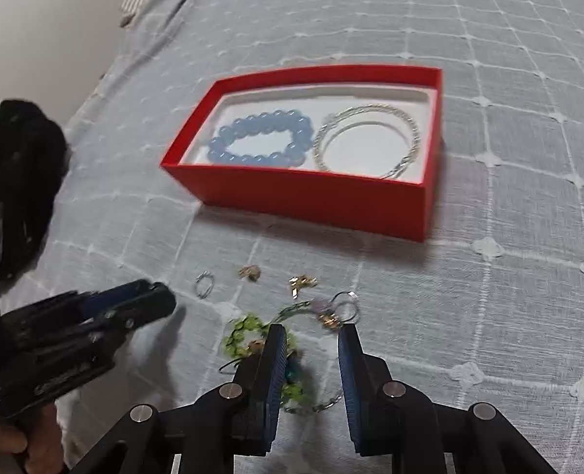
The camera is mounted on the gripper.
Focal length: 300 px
- In this picture, how far from the camera is point (x=148, y=218)? Report lengths in inches.
- approx. 10.3 inches
- In this picture, how far from the camera is point (x=473, y=131)? Report lengths in inches.
- approx. 7.2 inches
- In this picture, how far from the camera is the matt red cardboard box at (x=323, y=194)? Report lengths in inches.
- approx. 6.1 inches
- In this picture, how far from the camera is point (x=464, y=435)? Report lengths in inches.
- approx. 2.2 inches
